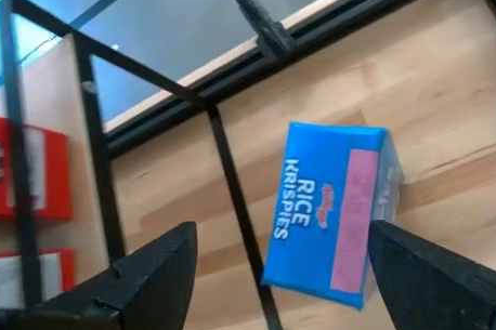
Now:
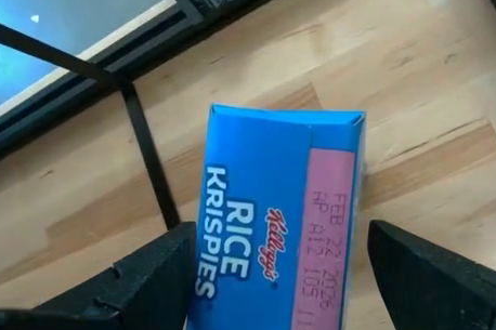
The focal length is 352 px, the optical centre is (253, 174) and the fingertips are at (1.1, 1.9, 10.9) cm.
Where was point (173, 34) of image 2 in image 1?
[253, 69]
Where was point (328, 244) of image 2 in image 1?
[360, 207]
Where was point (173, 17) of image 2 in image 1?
[254, 57]
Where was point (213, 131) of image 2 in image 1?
[292, 137]
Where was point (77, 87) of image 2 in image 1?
[174, 108]
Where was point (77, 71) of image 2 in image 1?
[177, 95]
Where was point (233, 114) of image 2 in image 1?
[305, 126]
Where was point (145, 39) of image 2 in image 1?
[231, 72]
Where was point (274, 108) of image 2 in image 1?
[331, 124]
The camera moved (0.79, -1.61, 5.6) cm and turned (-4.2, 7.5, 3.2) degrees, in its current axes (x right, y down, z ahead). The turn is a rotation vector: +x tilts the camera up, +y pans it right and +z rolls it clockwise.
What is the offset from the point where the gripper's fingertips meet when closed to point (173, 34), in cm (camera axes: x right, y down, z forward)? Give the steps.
Match in image 1: (253, 69)
Lens distortion: small
Corrected for the turn = (253, 69) rotated by (4.2, -7.5, -3.2) degrees = (199, 40)
Disparity in x = 199 - 173 = 26 px
Pixels from centre = 199 - 253 = -54 px
Depth = (focal length · move right - pixels from centre · move ahead) / disparity = (352 · 0.79 - (-54) · 5.6) / 26 = (278.08 - (-302.4)) / 26 = 580.48 / 26 = 22.3 cm
Right of the camera = (x - centre x) · depth / focal length = (173 - 253) · 22.3 / 352 = -5.1 cm
Down from the camera = (y - centre y) · depth / focal length = (34 - 174) · 22.3 / 352 = -8.9 cm
From the fingertips = (right, down, depth) - fingertips = (-5.1, -8.9, 22.3) - (1.1, 1.9, 10.9) = (-6.2, -10.8, 11.4) cm
Between the fingers? no
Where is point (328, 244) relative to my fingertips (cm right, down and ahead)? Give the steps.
Match in image 1: (360, 207)
Lens distortion: small
Corrected for the turn = (360, 207) rotated by (4.2, -7.5, -3.2) degrees = (312, 176)
Disparity in y = 176 - 244 = -68 px
Pixels from centre = 176 - 174 = 2 px
Depth = (focal length · move down - pixels from centre · move ahead) / disparity = (352 · (-1.61) - 2 · 5.6) / (-68) = (-566.72 - 11.2) / (-68) = -577.92 / (-68) = 8.5 cm
Right of the camera = (x - centre x) · depth / focal length = (328 - 253) · 8.5 / 352 = 1.8 cm
Down from the camera = (y - centre y) · depth / focal length = (244 - 174) · 8.5 / 352 = 1.7 cm
From the fingertips = (right, down, depth) - fingertips = (1.8, 1.7, 8.5) - (1.1, 1.9, 10.9) = (0.7, -0.2, -2.4) cm
Between the fingers? yes
